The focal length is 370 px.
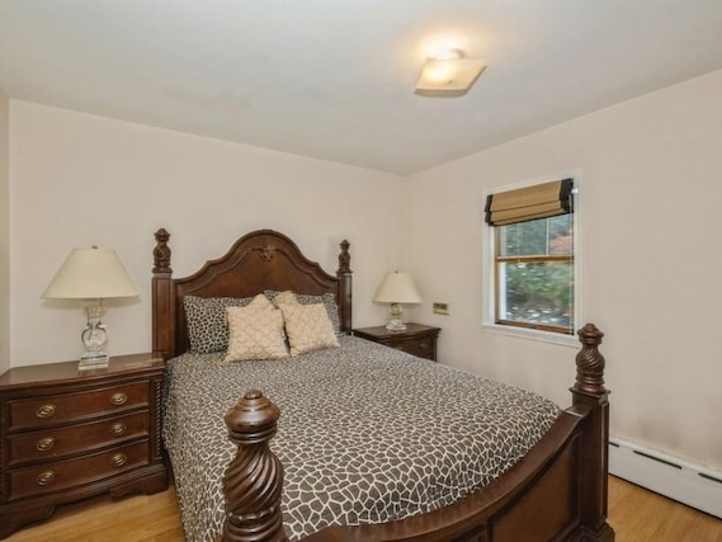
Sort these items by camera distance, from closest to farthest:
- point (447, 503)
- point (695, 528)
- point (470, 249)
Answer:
point (447, 503), point (695, 528), point (470, 249)

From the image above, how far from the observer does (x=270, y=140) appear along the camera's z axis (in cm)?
297

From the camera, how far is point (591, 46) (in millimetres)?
1730

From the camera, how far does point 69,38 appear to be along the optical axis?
168 centimetres

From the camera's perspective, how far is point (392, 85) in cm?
210

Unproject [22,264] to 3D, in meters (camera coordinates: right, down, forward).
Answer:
(-2.08, -0.04, 2.28)

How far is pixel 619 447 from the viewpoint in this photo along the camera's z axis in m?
2.32

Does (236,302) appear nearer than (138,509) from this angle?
No

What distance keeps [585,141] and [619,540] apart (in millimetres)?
2316

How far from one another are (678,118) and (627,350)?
139cm

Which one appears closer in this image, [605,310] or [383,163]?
[605,310]

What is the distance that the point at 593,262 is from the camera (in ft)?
8.14

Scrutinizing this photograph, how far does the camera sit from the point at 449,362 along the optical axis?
3531 millimetres

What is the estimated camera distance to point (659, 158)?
2.18 meters

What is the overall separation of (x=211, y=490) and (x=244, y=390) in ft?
2.33

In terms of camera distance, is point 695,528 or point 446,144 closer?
point 695,528

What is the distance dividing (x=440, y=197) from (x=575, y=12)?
2.18 metres

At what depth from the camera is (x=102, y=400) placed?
2058 millimetres

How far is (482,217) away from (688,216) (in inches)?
55.1

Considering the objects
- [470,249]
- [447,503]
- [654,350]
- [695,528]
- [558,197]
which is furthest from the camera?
[470,249]

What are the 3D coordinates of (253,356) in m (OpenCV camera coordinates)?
(-0.69, 0.54, 2.37)

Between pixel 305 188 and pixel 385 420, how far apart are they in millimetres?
2475

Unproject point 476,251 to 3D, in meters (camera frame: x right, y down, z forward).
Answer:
(1.03, -0.17, 3.28)
